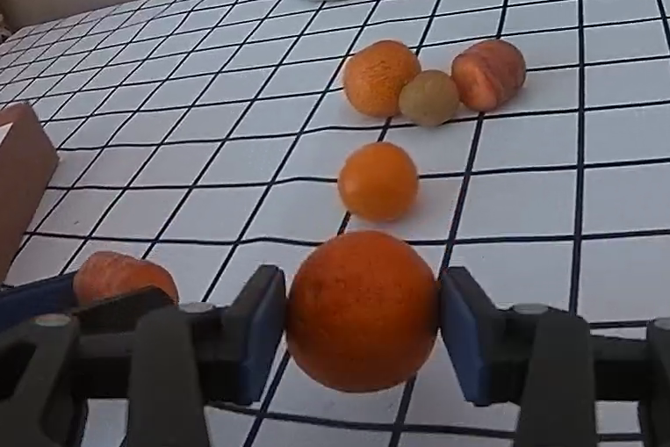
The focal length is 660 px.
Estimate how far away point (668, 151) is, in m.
0.239
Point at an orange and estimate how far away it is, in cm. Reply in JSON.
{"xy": [363, 309], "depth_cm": 12.6}
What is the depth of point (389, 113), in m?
0.313
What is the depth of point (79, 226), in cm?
31.9
